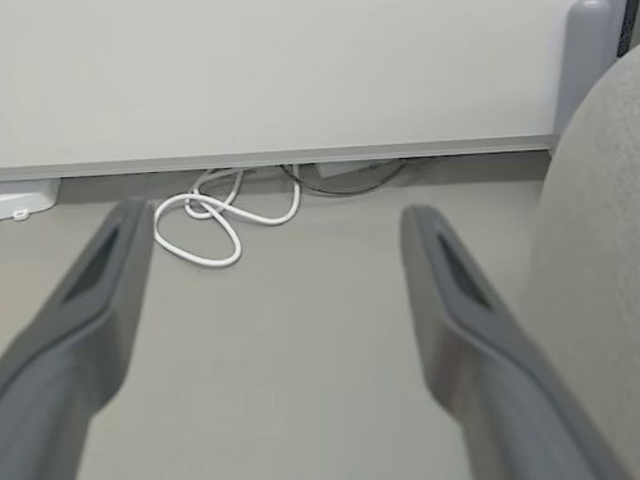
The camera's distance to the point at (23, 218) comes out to 831 mm.
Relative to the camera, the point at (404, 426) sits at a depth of 562 mm.
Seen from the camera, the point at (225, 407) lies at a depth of 591 mm.
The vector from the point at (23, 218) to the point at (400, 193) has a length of 507 mm.
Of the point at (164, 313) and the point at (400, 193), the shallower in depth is the point at (164, 313).
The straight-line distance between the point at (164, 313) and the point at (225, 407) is 143 mm.
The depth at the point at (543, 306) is 416 mm.
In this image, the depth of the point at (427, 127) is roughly 720 mm.
